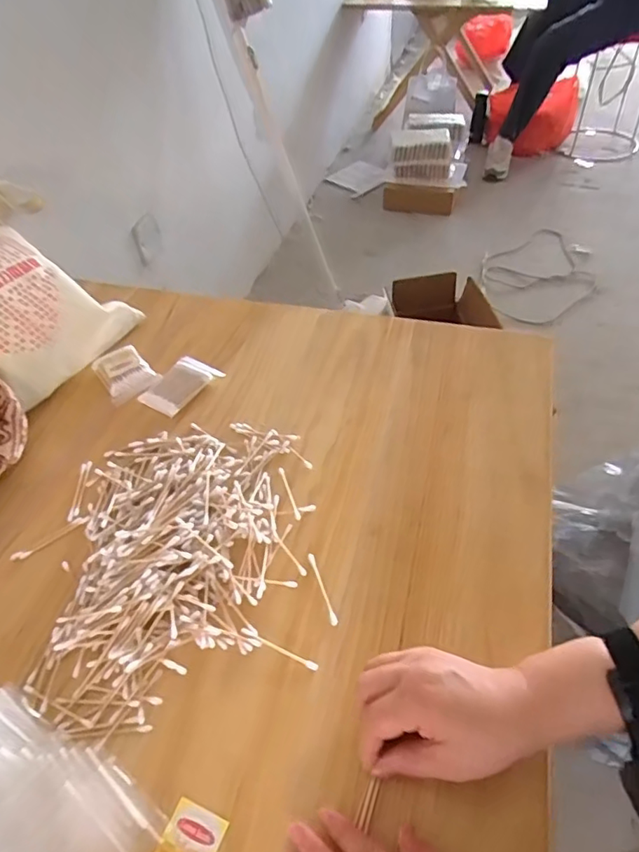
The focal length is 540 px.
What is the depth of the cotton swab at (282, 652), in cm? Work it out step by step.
Endpoints: (254, 637), (318, 669)
True size: about 6.0 cm
Size in pixels = sqrt((318 - 254)^2 + (669 - 637)^2) = 72 px
Distance from the camera = focal length * true size / size in pixels = 540 * 6.0 / 72 = 45.0 cm
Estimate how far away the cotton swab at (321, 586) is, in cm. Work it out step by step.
Endpoints: (310, 553), (335, 627)
True size: about 7.0 cm
Size in pixels = sqrt((335 - 310)^2 + (627 - 553)^2) = 78 px
Distance from the camera = focal length * true size / size in pixels = 540 * 7.0 / 78 = 48.5 cm
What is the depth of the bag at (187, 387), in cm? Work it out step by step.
Endpoints: (138, 401), (225, 374)
True size: about 11.2 cm
Size in pixels = sqrt((225 - 138)^2 + (401 - 374)^2) = 91 px
Distance from the camera = focal length * true size / size in pixels = 540 * 11.2 / 91 = 66.5 cm
